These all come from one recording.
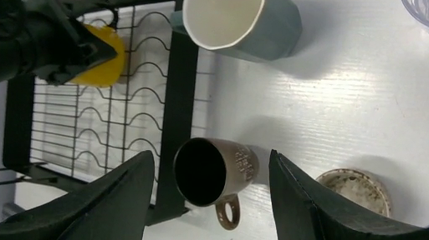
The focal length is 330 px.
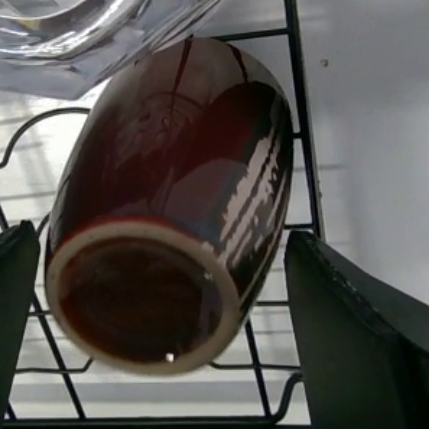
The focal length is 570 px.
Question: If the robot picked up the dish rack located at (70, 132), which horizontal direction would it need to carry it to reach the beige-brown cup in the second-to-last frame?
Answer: Right

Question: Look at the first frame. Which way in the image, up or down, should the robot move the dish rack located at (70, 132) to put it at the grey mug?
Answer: Up

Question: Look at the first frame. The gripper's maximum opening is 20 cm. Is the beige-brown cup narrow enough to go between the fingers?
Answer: Yes

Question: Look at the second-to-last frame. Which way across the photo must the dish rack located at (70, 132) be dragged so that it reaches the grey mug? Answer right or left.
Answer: Right

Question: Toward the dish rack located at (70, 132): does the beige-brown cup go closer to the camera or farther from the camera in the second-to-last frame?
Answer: Farther

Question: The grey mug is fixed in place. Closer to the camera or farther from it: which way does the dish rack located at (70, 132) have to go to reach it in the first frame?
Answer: Closer

